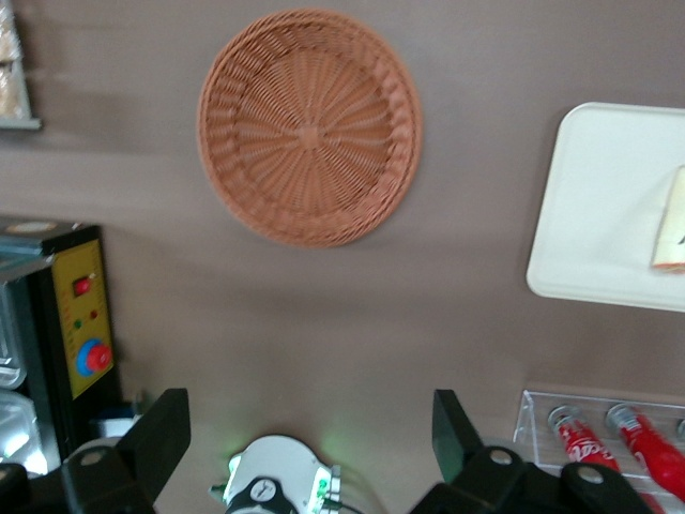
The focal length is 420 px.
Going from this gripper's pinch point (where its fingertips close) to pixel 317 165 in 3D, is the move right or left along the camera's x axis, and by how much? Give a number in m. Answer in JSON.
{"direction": "left", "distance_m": 0.027}

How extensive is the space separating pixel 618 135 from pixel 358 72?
0.349 meters

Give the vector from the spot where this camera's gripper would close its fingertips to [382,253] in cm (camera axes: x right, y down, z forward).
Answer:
(6.8, -6.6, 45.8)

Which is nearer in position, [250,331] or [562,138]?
[562,138]

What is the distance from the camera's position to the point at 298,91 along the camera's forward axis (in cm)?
55.8

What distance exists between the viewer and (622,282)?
593 mm

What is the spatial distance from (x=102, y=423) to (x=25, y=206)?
0.373 meters

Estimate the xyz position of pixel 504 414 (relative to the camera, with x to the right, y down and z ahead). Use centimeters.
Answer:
(26.3, 25.1, 68.1)

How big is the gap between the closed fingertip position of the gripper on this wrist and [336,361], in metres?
0.534

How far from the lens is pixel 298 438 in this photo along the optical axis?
74.7 centimetres

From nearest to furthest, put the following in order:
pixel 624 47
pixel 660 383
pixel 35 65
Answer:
pixel 624 47 → pixel 35 65 → pixel 660 383

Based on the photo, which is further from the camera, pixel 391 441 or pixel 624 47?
pixel 391 441

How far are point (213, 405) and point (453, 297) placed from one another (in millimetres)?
461

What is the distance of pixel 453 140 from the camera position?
56.3 centimetres

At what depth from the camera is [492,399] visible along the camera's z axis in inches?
26.61

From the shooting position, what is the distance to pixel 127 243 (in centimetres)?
66.3

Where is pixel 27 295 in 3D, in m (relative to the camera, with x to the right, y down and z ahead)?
(-0.414, 0.042, 0.537)

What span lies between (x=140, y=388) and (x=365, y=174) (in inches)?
21.87

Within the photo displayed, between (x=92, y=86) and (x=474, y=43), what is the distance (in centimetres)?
53.4

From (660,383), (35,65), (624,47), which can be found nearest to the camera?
(624,47)

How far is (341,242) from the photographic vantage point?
1.852 ft

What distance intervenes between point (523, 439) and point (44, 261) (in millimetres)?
764

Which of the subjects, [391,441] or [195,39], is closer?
[195,39]

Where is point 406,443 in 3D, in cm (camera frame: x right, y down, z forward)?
(10.6, 31.5, 72.0)

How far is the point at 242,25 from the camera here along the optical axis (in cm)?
54.9

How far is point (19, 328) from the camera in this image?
0.557 m

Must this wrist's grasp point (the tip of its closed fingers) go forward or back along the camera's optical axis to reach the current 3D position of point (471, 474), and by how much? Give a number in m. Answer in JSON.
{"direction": "back", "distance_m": 0.065}
